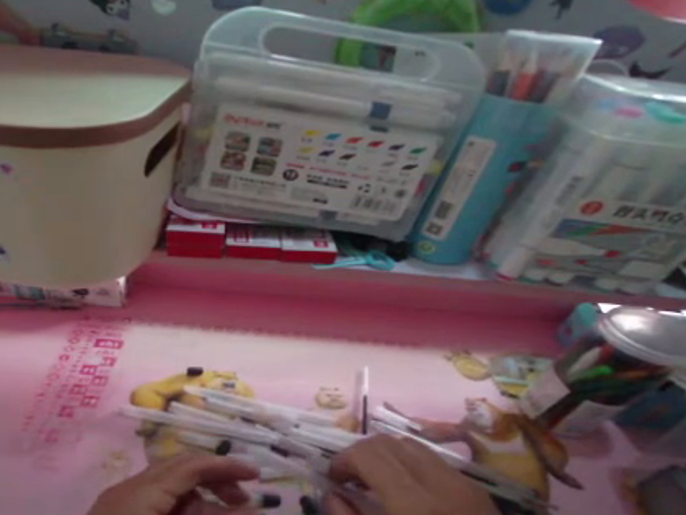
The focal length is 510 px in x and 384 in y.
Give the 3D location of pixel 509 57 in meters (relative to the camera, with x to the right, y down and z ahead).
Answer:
(0.086, -0.144, 0.301)

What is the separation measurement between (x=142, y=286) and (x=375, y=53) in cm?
34.3

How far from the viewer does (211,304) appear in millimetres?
494

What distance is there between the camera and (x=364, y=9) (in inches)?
12.88

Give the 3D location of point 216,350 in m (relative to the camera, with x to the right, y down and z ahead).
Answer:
(-0.114, 0.111, 0.438)

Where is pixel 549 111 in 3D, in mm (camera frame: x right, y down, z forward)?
(112, -108, 314)

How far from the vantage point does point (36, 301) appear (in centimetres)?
44.1

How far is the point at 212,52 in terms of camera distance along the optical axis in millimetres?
278

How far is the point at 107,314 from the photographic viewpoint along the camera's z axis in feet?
1.47

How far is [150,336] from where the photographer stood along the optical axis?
438mm

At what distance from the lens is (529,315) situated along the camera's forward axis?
23.09 inches

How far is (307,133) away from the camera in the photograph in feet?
1.01

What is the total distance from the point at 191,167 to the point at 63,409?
259 mm

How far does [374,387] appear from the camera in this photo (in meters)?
0.44
